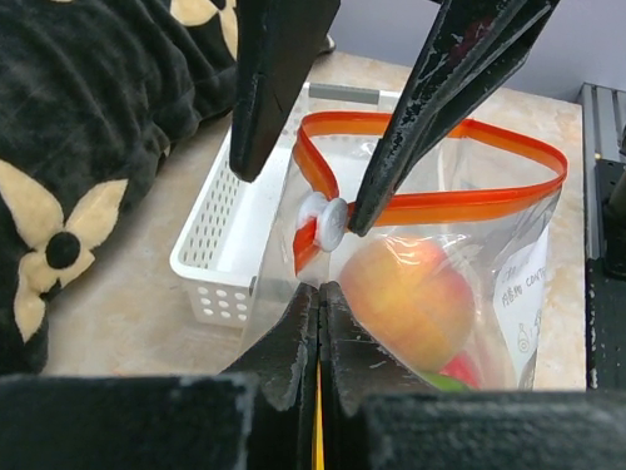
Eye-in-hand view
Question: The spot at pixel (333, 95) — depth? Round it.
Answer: 55 cm.

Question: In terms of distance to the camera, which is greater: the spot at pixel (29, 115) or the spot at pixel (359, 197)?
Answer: The spot at pixel (29, 115).

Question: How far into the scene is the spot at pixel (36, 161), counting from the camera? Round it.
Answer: 37 cm.

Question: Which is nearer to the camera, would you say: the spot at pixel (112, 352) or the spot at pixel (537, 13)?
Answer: The spot at pixel (537, 13).

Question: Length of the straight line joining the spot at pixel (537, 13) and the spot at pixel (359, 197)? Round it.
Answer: 7 cm.

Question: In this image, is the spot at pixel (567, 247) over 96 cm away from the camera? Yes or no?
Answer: No.

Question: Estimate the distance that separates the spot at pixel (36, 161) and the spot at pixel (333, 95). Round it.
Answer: 31 cm.

